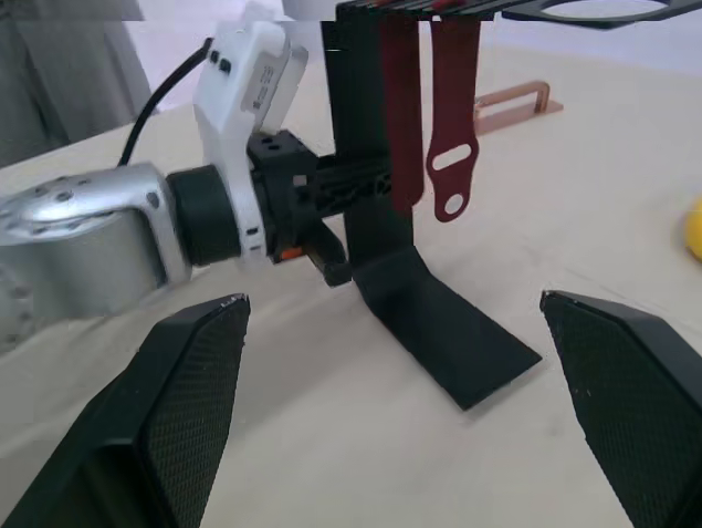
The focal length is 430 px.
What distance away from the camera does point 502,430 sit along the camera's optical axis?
211mm

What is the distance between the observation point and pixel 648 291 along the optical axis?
0.879ft

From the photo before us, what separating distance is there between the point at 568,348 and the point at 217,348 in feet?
0.236

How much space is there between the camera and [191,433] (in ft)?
0.231

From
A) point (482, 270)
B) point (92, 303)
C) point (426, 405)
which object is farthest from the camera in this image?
point (482, 270)

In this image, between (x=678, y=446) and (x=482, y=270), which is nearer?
(x=678, y=446)

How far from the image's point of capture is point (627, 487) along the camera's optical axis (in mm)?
74

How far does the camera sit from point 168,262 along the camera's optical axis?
0.633 ft

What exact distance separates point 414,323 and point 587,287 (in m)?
0.115

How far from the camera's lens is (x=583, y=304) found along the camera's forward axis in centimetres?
8.7

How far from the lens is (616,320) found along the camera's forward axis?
76 millimetres

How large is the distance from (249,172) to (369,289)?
0.122 metres

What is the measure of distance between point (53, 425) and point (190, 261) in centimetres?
13.2

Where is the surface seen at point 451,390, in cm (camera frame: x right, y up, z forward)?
(5.2, -6.6, 22.8)

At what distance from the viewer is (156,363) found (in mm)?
67

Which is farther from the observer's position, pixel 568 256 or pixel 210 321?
pixel 568 256

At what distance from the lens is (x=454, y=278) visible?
29.7 centimetres

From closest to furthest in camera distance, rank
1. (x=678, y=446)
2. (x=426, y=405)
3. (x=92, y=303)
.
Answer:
(x=678, y=446) → (x=92, y=303) → (x=426, y=405)

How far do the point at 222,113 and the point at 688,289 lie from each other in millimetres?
284

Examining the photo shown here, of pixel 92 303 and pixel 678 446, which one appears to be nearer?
pixel 678 446

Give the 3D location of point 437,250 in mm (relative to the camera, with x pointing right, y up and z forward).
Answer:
(63, 9, 322)

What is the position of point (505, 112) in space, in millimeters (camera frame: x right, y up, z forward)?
(172, 168, 485)

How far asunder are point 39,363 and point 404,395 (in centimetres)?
23.1
